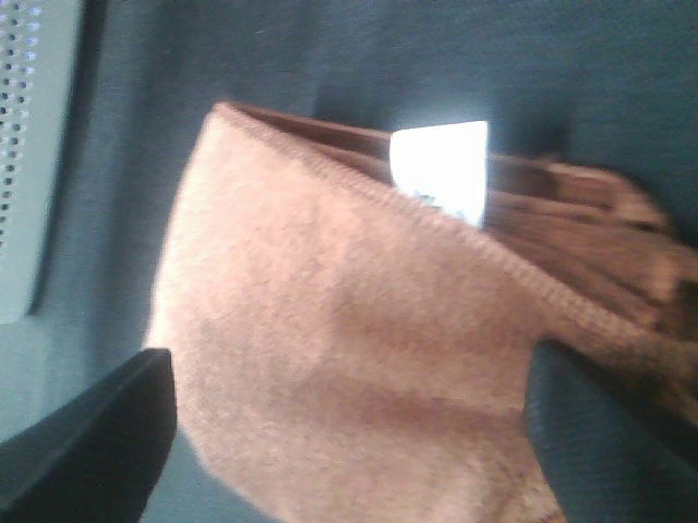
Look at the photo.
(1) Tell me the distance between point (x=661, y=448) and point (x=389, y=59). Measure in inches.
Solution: 5.5
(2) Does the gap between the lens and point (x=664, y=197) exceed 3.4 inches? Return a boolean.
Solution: true
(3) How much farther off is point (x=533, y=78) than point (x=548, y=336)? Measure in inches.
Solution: 1.0
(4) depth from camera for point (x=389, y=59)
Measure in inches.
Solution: 7.0
